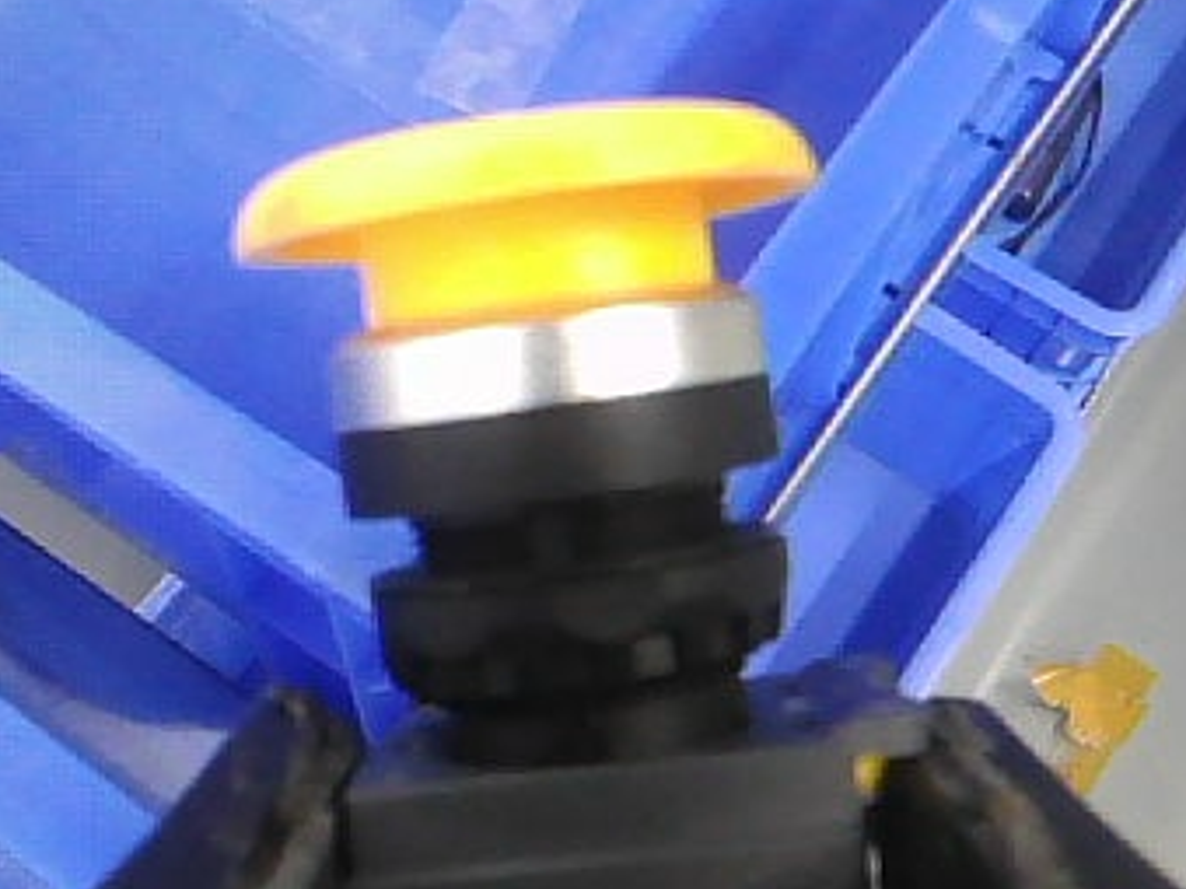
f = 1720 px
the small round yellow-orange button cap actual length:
4.0 cm
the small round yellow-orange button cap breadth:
1.2 cm
